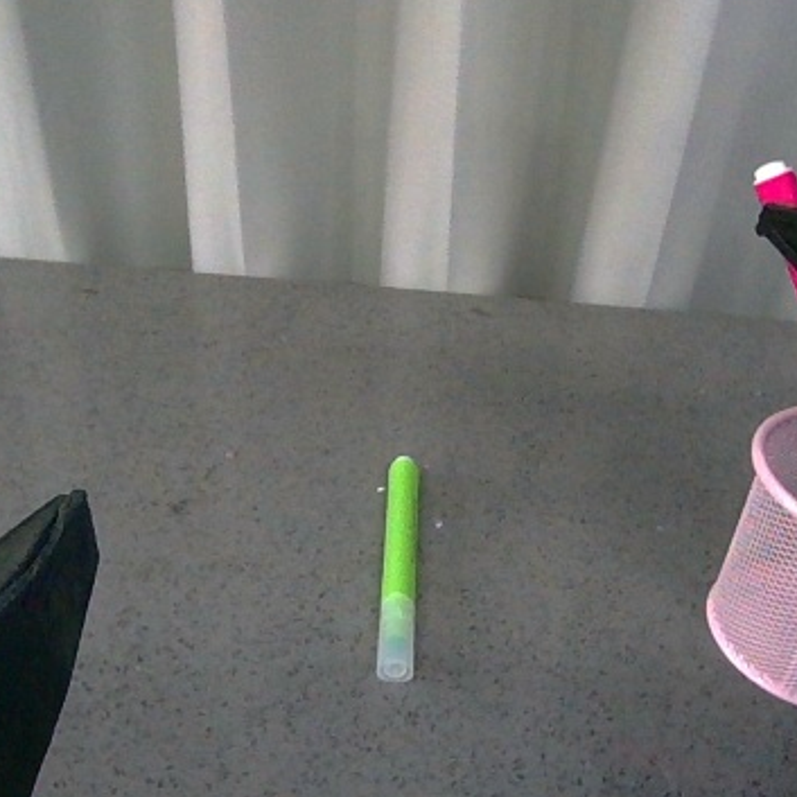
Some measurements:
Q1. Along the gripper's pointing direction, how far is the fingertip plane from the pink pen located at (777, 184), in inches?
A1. I'd say 8.5 in.

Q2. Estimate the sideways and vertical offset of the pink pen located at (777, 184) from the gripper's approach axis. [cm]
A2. Go 13.2 cm to the right and 3.7 cm down.

